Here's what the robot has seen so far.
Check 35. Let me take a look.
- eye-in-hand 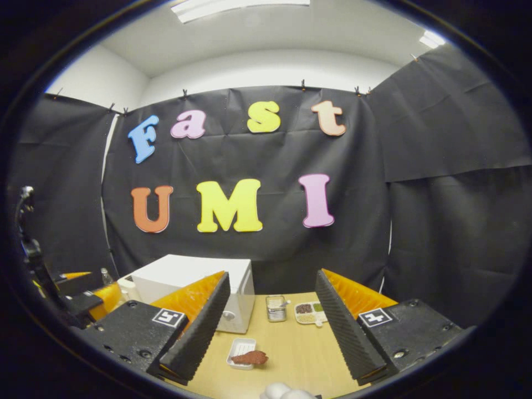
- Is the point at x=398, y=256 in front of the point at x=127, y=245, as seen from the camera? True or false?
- True.
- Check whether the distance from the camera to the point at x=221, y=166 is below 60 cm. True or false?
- False.
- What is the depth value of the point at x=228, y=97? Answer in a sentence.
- In camera coordinates, the point at x=228, y=97 has a depth of 94.5 cm.
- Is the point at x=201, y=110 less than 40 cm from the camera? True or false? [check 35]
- False.
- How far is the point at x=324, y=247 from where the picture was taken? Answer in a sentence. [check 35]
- The z-distance from the camera to the point at x=324, y=247 is 87.5 cm.
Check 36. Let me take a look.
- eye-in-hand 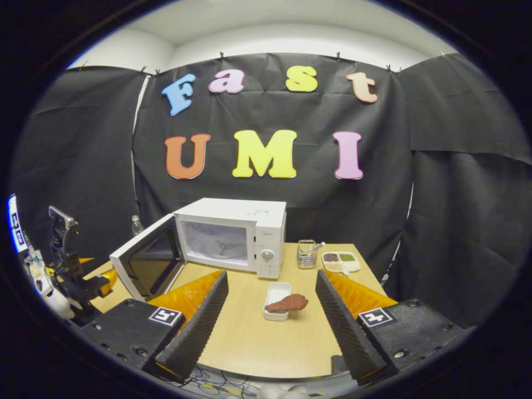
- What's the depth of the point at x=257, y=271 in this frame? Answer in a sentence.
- Measured from the camera, the point at x=257, y=271 is 58.3 cm away.
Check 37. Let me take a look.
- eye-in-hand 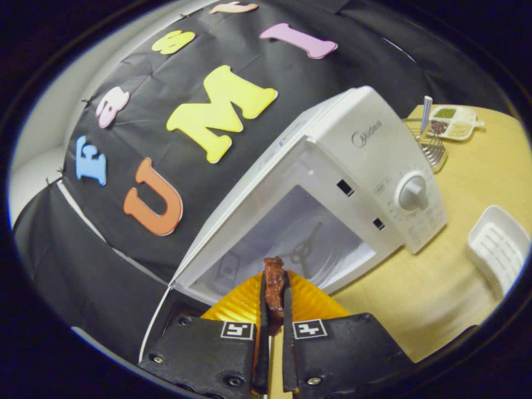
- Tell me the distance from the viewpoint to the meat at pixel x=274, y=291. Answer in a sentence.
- The estimated depth of the meat at pixel x=274, y=291 from the camera is 10.3 cm.
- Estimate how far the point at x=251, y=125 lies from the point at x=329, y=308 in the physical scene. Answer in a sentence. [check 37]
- The straight-line distance between the point at x=329, y=308 and the point at x=251, y=125 is 60.5 cm.
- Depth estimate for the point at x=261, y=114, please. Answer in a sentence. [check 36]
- The distance between the lens and the point at x=261, y=114 is 92.2 cm.
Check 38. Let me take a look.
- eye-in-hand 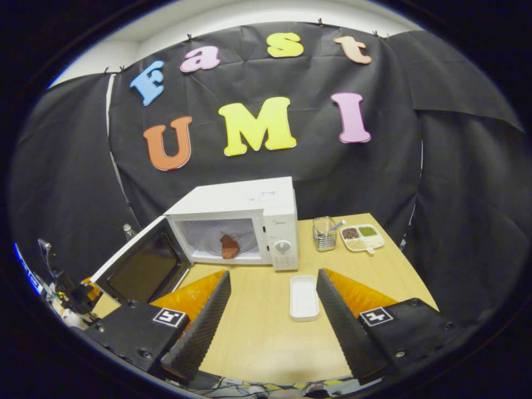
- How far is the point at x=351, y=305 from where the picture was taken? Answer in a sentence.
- The distance between the lens and the point at x=351, y=305 is 7.8 cm.
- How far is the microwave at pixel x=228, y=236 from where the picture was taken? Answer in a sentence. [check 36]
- Relative to the camera, the microwave at pixel x=228, y=236 sits at a depth of 87.4 cm.
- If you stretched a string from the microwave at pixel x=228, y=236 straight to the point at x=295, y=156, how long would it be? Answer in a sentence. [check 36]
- The segment joining the microwave at pixel x=228, y=236 and the point at x=295, y=156 has a length of 60.7 cm.
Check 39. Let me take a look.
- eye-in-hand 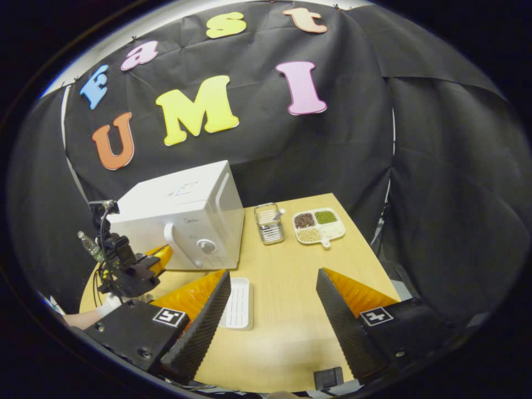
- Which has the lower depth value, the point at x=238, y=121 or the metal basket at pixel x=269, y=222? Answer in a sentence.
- Of the metal basket at pixel x=269, y=222 and the point at x=238, y=121, the one nearer the lens is the metal basket at pixel x=269, y=222.
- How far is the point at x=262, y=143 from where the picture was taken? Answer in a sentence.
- Along the camera's viewing axis, the point at x=262, y=143 is 72.3 cm out.
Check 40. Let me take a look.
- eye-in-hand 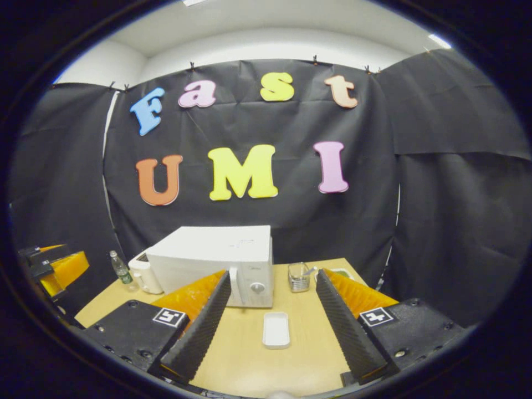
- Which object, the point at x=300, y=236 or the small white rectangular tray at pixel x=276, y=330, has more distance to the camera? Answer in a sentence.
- Of the point at x=300, y=236 and the small white rectangular tray at pixel x=276, y=330, the camera is farther from the point at x=300, y=236.
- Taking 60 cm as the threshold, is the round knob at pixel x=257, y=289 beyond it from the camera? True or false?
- False.
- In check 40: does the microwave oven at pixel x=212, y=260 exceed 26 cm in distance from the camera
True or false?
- True.
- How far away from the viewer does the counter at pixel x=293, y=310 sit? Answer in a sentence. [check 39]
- The counter at pixel x=293, y=310 sits 32.8 cm from the camera.
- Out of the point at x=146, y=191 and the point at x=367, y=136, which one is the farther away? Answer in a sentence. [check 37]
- Seen from the camera, of the point at x=146, y=191 and the point at x=367, y=136 the further one is the point at x=146, y=191.
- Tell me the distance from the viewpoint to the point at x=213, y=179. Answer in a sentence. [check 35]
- Seen from the camera, the point at x=213, y=179 lies at a depth of 94.1 cm.
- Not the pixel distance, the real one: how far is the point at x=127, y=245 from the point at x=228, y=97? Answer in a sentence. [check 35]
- In the real scene, the point at x=127, y=245 and the point at x=228, y=97 are separated by 130.3 cm, point to point.
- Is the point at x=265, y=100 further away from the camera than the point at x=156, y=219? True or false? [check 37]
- False.
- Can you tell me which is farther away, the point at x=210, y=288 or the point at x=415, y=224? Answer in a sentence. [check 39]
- When the point at x=210, y=288 and the point at x=415, y=224 are compared by camera distance, the farther is the point at x=415, y=224.
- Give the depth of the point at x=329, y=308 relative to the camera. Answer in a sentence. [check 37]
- The z-distance from the camera to the point at x=329, y=308 is 7.9 cm.
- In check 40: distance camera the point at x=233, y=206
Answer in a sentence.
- The point at x=233, y=206 has a depth from the camera of 92.8 cm.
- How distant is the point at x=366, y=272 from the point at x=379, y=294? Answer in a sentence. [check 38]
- distance from the point at x=379, y=294 to the point at x=366, y=272 is roughly 48.9 cm
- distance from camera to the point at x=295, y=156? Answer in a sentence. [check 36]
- The distance between the lens and the point at x=295, y=156 is 94.9 cm.
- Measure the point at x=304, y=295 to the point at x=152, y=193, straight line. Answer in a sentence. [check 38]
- As the crow flies, the point at x=304, y=295 to the point at x=152, y=193 is 101.7 cm.
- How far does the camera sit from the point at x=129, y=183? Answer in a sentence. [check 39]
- The distance from the camera to the point at x=129, y=183 comes out to 75.0 cm.
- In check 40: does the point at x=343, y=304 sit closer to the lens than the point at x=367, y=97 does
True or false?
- True.
